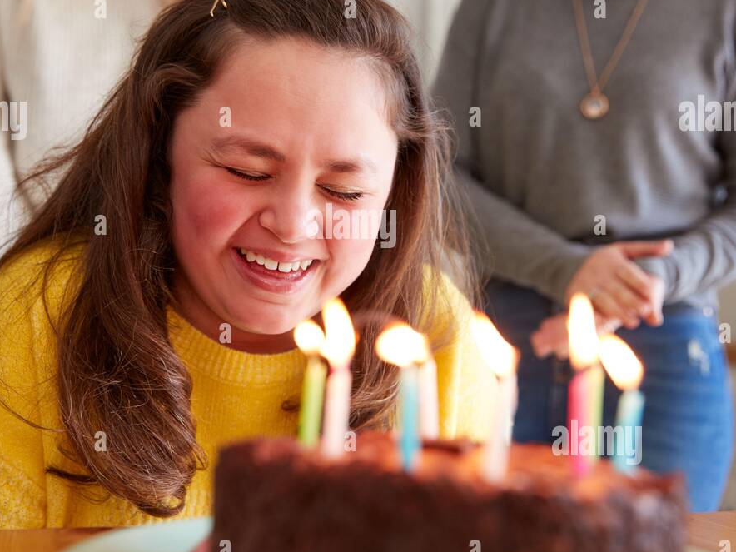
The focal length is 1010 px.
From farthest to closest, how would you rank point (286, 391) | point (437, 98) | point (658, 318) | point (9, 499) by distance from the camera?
point (437, 98)
point (658, 318)
point (286, 391)
point (9, 499)

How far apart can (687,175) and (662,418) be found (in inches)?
12.6

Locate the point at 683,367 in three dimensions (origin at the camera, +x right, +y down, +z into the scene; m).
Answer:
(0.38, 0.11, 1.23)

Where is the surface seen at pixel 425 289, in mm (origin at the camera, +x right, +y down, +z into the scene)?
(61, 14, 1062)

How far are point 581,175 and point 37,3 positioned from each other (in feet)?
2.39

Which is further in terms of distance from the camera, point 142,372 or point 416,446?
point 142,372

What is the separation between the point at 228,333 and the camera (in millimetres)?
953

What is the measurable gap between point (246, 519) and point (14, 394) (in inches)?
16.8

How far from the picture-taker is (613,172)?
1.30 m

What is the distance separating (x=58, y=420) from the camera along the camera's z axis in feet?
2.73

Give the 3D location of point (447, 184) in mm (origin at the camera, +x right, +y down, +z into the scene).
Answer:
(95, -110, 1207)

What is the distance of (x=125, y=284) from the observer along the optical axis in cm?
87

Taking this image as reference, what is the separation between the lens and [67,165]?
3.80ft

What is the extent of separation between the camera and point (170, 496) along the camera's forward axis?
80cm

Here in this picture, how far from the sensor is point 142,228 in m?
0.92

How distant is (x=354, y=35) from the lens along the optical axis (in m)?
0.93

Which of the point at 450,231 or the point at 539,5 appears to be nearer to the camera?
the point at 450,231

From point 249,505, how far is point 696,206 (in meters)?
1.01

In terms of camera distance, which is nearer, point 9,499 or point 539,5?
point 9,499

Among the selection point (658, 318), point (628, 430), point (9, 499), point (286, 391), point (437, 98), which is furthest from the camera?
point (437, 98)

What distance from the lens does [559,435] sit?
125cm

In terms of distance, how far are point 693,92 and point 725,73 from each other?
0.20 ft

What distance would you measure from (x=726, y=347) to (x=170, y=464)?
2.05 metres
